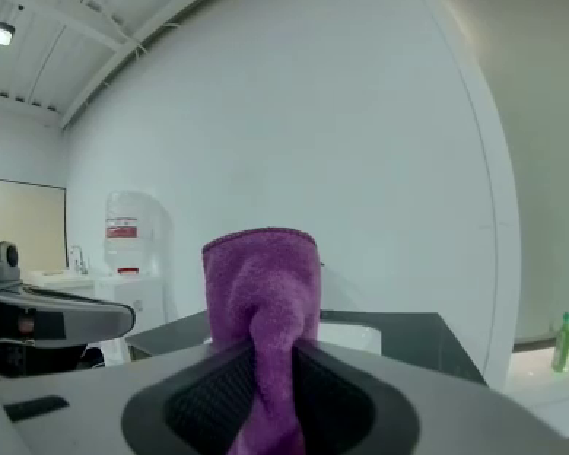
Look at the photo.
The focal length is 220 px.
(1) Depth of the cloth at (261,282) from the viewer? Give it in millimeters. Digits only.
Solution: 100
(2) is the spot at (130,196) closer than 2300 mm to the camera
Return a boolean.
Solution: True
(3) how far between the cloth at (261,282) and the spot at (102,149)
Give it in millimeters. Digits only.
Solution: 2358
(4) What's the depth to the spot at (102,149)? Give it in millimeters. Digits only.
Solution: 1603
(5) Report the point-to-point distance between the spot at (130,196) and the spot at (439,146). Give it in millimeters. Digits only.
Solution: 1472
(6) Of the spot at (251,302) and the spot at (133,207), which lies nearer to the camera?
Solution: spot at (251,302)
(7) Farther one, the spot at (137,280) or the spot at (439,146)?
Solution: spot at (137,280)
